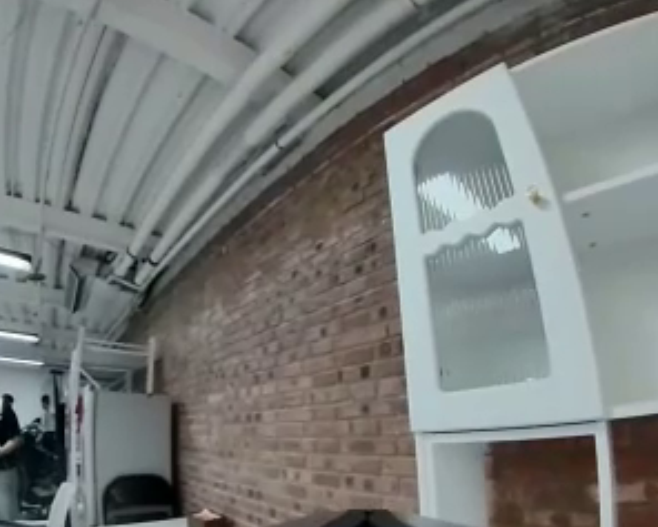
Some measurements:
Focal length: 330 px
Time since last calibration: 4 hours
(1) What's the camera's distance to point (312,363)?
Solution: 119.5 centimetres from the camera.
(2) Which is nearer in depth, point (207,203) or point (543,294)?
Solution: It looks like point (543,294) is nearer.
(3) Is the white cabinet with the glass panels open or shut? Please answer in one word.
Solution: Open
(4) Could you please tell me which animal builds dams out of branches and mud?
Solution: Beavers build dams out of branches and mud.
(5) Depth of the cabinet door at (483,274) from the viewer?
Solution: Maybe 49.3 centimetres.
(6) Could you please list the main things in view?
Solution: White cabinet, brick wall, ceiling pipes, lights, black chair, people
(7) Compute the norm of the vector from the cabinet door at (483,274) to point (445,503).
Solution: The distance is about 39.0 centimetres.
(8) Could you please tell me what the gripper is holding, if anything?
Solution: Nothing that can be seen
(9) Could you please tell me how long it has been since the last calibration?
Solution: It has been 4 hours since the last calibration.
